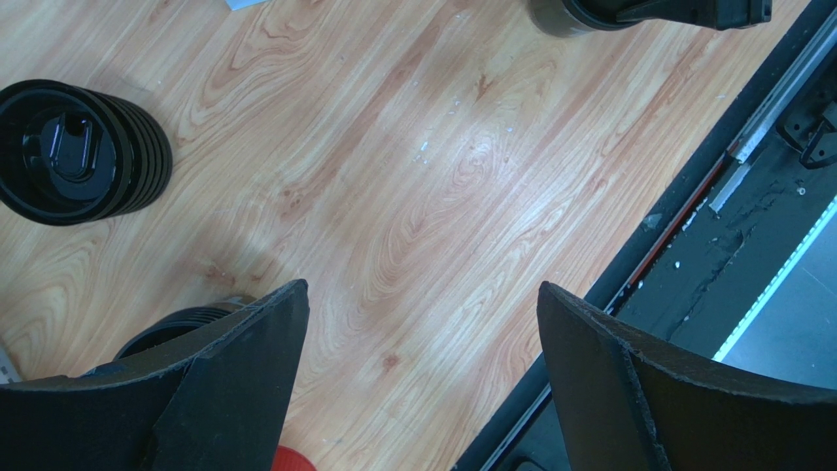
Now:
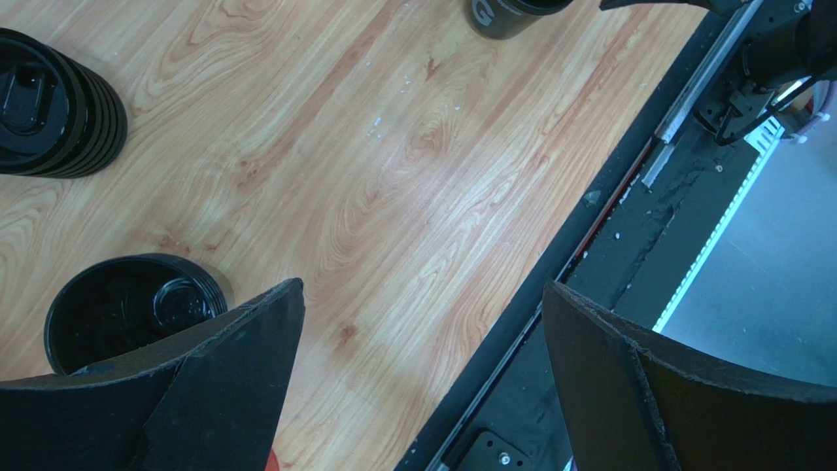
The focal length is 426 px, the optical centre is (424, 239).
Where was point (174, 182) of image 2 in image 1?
[219, 213]
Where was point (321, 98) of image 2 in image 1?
[365, 122]
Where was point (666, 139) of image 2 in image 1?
[741, 158]
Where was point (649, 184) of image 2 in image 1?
[717, 209]
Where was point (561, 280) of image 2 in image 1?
[610, 308]
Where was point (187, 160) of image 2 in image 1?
[231, 190]
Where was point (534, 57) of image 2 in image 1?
[597, 69]
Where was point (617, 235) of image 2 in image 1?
[677, 264]
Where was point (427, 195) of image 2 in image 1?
[474, 223]
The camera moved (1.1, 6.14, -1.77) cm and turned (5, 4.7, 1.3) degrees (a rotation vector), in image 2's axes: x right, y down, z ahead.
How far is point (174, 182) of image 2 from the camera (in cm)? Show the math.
Same point in image 1: (219, 213)
Lens distortion: small
With the camera's turn undone = (219, 213) rotated by (-5, -4.7, -1.3) degrees = (174, 255)
Parallax in y = 255 - 182 = 73 px
Pixels from centre = 255 - 239 = 16 px
Depth = (focal length × move down - pixels from centre × move ahead) / parallax = (426 × 6.14 - 16 × (-1.77)) / 73 = (2615.64 - (-28.32)) / 73 = 2643.96 / 73 = 36.2 cm
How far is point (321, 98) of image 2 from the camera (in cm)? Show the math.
Same point in image 1: (365, 122)
Lens distortion: small
With the camera's turn undone = (365, 122) rotated by (-5, -4.7, -1.3) degrees = (328, 161)
Parallax in y = 161 - 98 = 63 px
Pixels from centre = 161 - 239 = -78 px
Depth = (focal length × move down - pixels from centre × move ahead) / parallax = (426 × 6.14 - (-78) × (-1.77)) / 63 = (2615.64 - 138.06) / 63 = 2477.58 / 63 = 39.3 cm
